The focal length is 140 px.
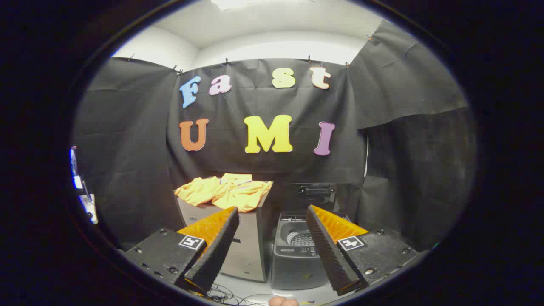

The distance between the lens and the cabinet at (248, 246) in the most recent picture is 17 inches.
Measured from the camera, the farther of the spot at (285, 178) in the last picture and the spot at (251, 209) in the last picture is the spot at (285, 178) in the last picture.
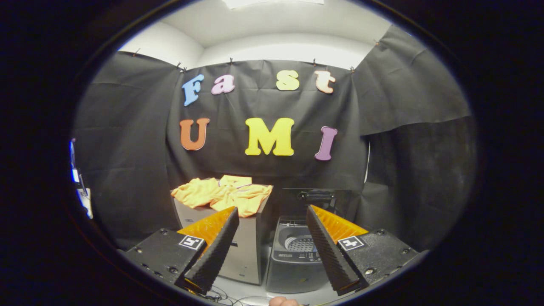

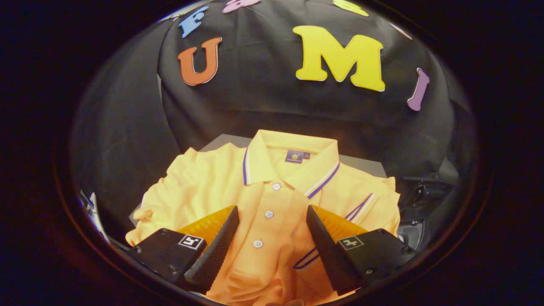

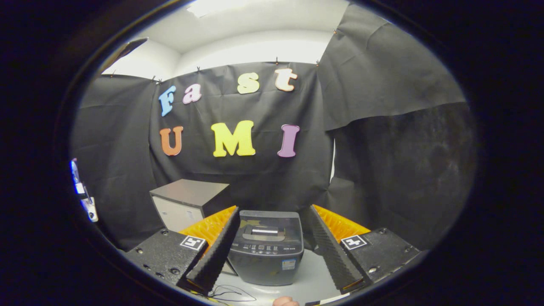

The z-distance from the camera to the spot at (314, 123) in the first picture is 39 inches.
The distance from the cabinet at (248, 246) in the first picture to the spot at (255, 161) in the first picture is 28 inches.
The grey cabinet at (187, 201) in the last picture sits 18 inches from the camera.
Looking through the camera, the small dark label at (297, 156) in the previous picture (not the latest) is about 8 inches away.
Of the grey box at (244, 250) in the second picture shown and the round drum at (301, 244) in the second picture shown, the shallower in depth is the grey box.
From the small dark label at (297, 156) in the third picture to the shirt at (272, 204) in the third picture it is 4 inches.
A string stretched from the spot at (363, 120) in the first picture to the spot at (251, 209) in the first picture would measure 39 inches.
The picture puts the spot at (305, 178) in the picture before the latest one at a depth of 7 inches.
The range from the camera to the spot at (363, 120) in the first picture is 34 inches.
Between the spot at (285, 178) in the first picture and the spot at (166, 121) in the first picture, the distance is 50 inches.
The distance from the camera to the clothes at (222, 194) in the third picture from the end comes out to 18 inches.
